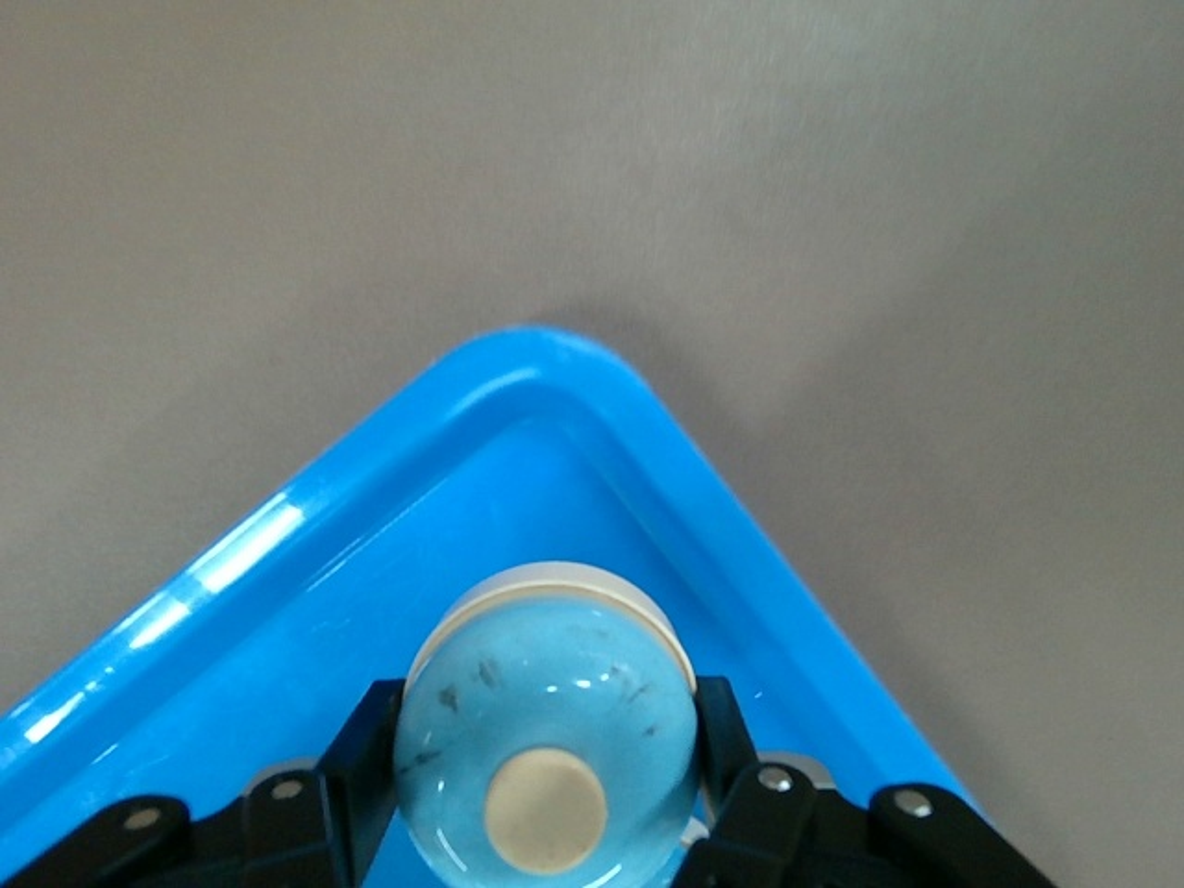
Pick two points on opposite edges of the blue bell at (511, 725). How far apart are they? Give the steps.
Actual size ≈ 5.4 cm
Opposite edges: (396, 725), (698, 725)
Size in the image = 698 − 396 = 302 px
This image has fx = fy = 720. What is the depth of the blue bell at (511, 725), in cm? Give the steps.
Depth = focal length × actual size / size in the image = 720 × 5.4 / 302 = 12.9 cm
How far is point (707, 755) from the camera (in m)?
0.128
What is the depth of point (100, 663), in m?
0.178
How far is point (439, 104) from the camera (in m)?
0.206
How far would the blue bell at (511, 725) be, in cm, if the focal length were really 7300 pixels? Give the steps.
Depth = focal length × actual size / size in the image = 7300 × 5.4 / 302 = 130.5 cm
